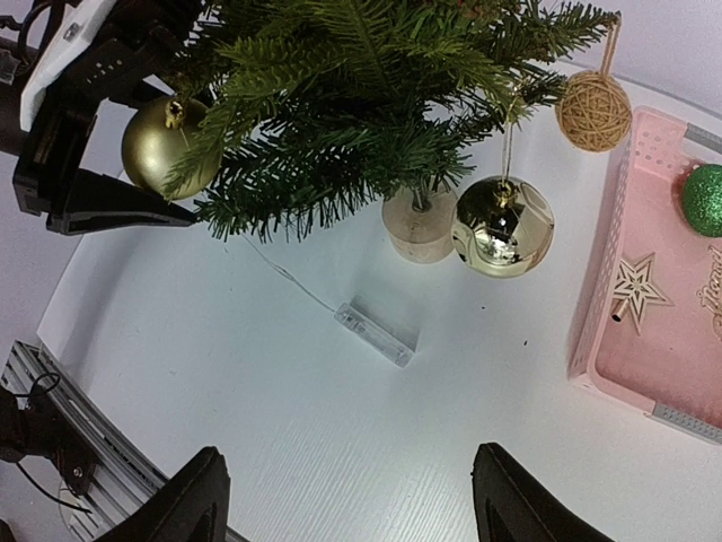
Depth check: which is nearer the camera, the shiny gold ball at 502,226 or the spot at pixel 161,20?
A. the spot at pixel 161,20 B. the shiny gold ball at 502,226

A

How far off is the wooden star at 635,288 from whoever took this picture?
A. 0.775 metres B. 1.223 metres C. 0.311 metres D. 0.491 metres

C

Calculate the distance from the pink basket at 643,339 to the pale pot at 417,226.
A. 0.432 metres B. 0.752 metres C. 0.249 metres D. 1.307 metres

C

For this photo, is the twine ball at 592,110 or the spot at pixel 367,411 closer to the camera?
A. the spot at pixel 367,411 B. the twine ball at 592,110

B

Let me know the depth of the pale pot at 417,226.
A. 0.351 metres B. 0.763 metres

A

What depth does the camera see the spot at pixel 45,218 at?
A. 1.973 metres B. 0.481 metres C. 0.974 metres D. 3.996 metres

B

